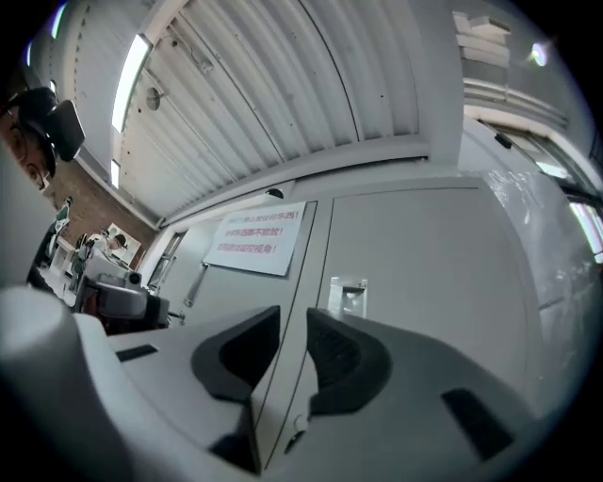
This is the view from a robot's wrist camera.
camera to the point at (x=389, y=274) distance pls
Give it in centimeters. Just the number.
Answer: 14.1
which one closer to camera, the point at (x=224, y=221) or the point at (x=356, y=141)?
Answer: point at (x=224, y=221)
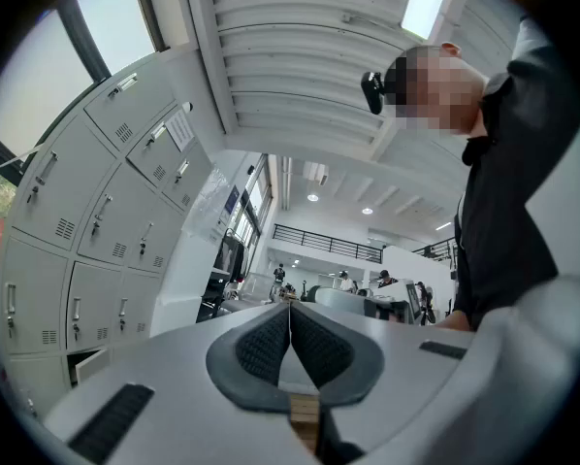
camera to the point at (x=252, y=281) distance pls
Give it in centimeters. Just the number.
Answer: 215.6
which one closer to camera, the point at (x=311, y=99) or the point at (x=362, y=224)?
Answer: point at (x=311, y=99)
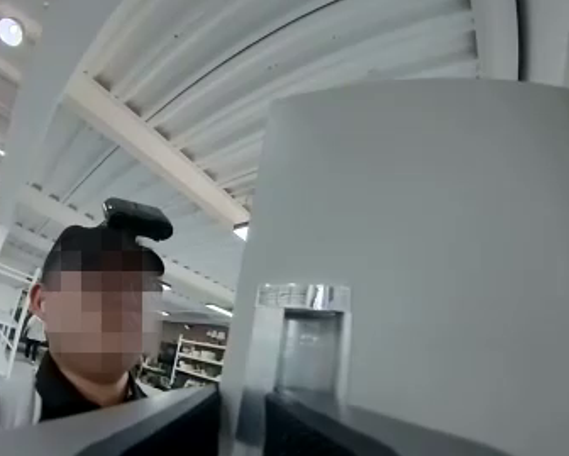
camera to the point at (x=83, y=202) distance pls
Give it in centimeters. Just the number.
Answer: 234.9
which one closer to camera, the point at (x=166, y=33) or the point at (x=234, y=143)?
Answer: point at (x=166, y=33)
